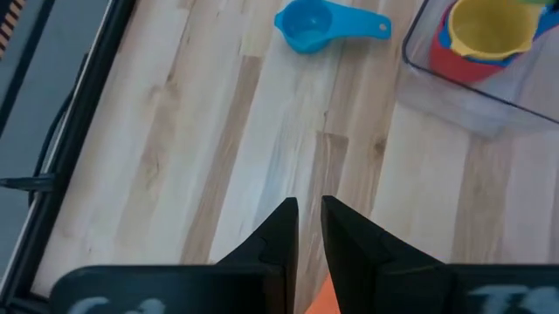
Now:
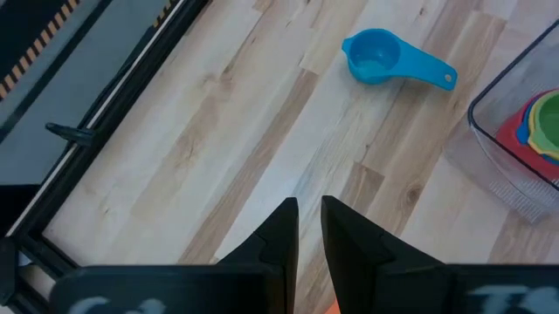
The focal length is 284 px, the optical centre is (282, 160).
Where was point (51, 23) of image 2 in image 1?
out of view
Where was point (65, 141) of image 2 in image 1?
[26, 193]
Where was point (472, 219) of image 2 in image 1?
[438, 154]
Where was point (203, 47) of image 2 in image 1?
[139, 60]
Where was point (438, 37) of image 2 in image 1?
out of view
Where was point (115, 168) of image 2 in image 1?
[87, 204]
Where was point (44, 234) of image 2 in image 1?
[32, 290]
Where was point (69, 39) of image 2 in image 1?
[7, 89]
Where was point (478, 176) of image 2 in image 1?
[433, 112]
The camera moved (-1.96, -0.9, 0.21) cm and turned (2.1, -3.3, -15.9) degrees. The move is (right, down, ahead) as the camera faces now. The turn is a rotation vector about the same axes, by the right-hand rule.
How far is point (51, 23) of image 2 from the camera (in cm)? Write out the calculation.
In image 1: out of view, so can't triangulate
Depth by eye ≈ 168.1 cm
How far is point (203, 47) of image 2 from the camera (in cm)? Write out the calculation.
In image 1: (139, 60)
Lens distortion: small
With the camera's turn undone = (139, 60) rotated by (-2.1, 3.3, 15.9) degrees = (190, 42)
Parallax in x = 190 - 203 = -13 px
Pixels from centre = 190 - 282 = -92 px
Depth = (focal length * move right - pixels from centre * move ahead) / parallax = (284 * (-1.96) - (-92) * 0.21) / (-13) = (-556.64 - (-19.32)) / (-13) = -537.32 / (-13) = 41.3 cm
